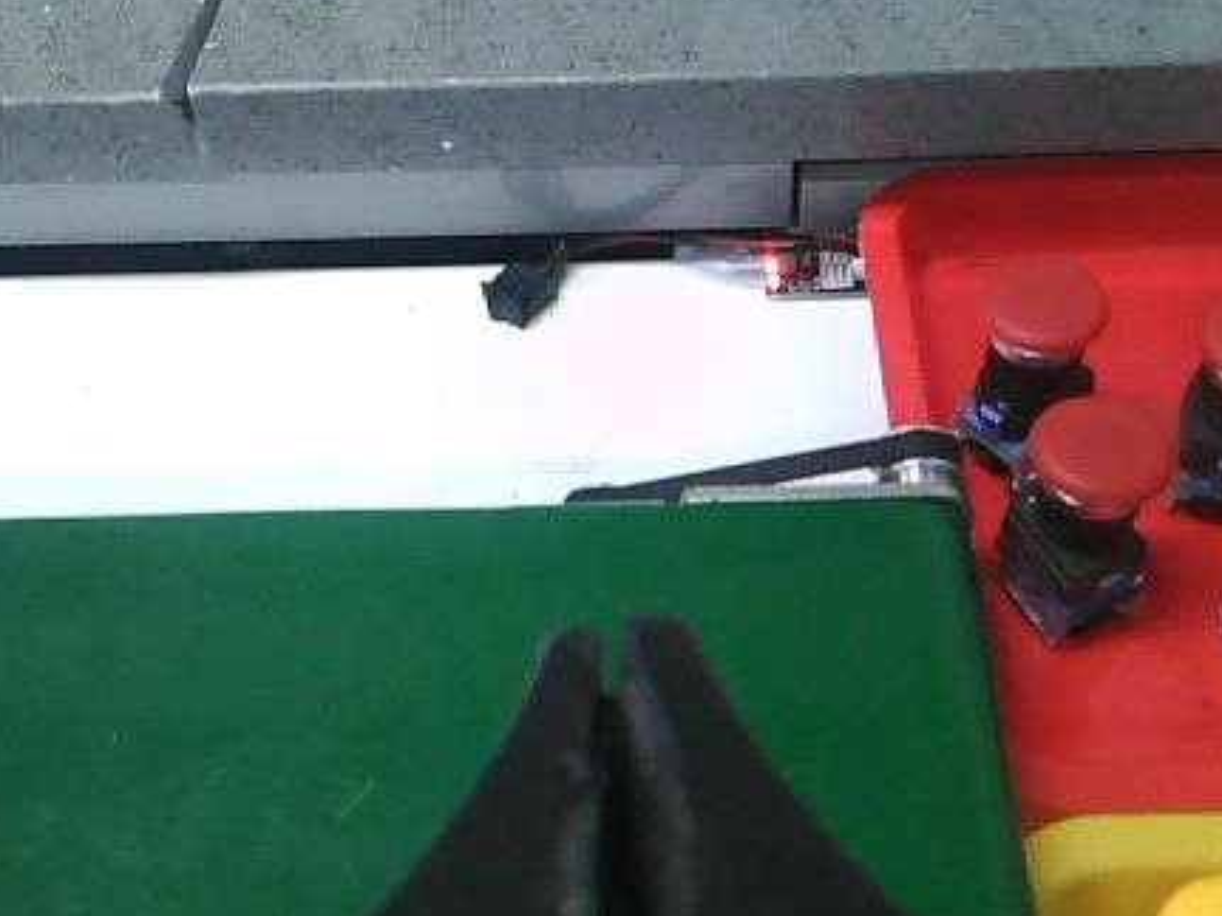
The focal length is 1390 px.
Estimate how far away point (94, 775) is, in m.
0.350
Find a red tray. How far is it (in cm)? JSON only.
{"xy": [1132, 718], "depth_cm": 40.8}
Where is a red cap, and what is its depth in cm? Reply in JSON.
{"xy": [1101, 449], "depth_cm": 38.3}
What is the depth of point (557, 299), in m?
0.550
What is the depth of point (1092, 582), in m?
0.404
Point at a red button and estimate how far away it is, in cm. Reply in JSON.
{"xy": [1044, 302], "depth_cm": 42.1}
